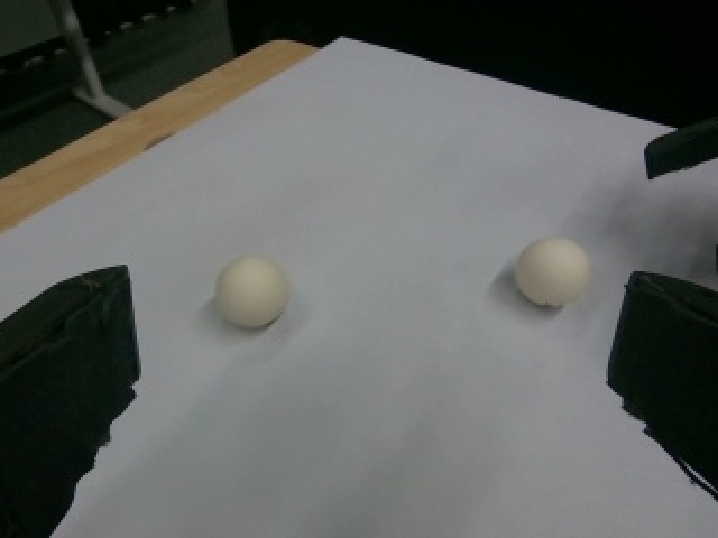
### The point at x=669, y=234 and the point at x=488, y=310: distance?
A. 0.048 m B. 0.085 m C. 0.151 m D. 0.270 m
C

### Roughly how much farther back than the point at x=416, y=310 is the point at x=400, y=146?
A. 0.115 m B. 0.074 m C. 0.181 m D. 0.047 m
A

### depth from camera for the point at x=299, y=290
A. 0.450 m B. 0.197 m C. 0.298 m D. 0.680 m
C

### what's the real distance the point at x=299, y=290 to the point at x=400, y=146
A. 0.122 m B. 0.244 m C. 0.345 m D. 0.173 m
D

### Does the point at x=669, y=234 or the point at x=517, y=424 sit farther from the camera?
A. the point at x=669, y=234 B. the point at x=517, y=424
A

